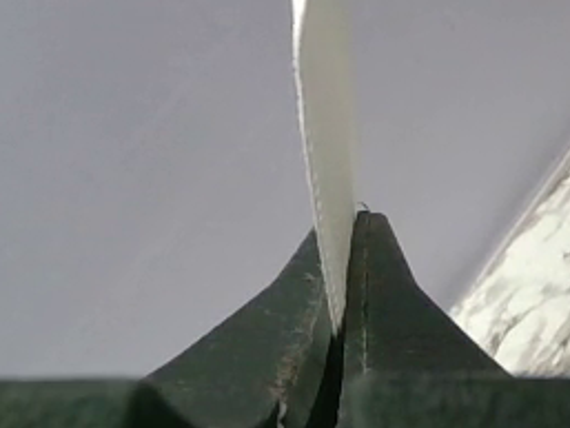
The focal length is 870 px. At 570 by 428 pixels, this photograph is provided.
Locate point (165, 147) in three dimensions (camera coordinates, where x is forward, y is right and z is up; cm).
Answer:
(67.5, -8.9, 5.2)

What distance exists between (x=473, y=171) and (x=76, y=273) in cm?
34.7

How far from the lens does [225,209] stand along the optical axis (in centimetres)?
69.7

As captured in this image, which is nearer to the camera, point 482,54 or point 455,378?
point 455,378

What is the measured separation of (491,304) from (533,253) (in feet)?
0.183

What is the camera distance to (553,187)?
771 mm

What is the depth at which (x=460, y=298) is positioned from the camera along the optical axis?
2.522ft

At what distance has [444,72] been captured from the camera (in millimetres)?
751

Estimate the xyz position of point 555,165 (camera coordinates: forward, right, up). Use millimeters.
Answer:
(795, 254, 45)

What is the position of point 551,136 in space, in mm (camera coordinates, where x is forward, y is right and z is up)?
(797, 252, 73)

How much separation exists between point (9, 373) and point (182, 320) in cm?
12.6

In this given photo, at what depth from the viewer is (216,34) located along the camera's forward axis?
0.676m

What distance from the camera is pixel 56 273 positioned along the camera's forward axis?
66.1 centimetres

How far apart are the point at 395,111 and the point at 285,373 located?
2.201 feet

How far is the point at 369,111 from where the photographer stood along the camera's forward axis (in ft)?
2.396

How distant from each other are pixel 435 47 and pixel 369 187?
0.137m

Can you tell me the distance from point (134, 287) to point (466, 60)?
0.342 m

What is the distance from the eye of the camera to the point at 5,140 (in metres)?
0.636

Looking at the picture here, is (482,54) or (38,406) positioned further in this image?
(482,54)

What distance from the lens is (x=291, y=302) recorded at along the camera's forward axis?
0.345 feet
